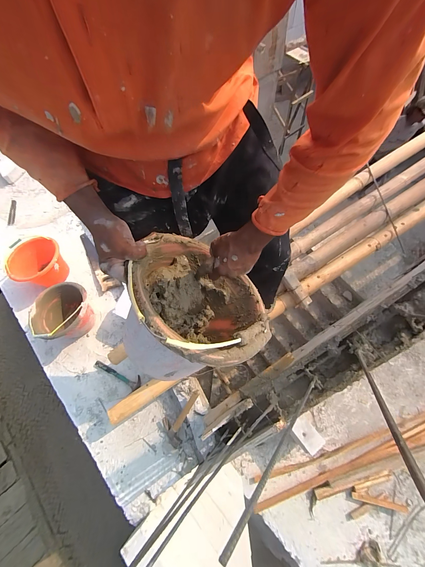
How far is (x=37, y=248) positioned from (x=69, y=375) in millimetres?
800

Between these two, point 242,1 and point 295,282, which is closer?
point 242,1

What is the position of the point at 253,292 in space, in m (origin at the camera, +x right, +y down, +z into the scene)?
(0.090, 0.021, 0.518)

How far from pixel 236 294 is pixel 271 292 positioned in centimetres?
26.0

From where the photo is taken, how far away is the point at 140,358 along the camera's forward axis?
1.376ft

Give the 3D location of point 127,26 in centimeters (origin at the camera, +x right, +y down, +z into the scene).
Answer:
(-5.4, -16.4, 14.8)

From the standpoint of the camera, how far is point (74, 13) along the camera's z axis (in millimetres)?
134

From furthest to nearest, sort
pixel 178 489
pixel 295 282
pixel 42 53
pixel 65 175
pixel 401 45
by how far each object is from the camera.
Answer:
pixel 178 489
pixel 295 282
pixel 65 175
pixel 401 45
pixel 42 53

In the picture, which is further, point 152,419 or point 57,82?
point 152,419

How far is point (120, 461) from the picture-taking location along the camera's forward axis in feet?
3.317

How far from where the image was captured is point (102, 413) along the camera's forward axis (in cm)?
109.8

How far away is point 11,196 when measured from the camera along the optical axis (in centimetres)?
173.0

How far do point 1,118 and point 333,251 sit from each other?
3.777 ft

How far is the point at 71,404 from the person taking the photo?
1114 millimetres

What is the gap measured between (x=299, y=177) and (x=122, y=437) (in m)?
1.225

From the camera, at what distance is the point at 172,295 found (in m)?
0.450

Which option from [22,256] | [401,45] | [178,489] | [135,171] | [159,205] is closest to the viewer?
[401,45]

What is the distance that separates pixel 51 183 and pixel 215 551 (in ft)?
5.614

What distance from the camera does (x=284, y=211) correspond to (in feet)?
1.138

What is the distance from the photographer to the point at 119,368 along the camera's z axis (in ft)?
3.771

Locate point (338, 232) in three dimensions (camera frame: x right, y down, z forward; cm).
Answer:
(60.9, -24.8, 112.3)

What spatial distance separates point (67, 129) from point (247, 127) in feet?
1.066

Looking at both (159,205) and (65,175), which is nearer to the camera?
(65,175)
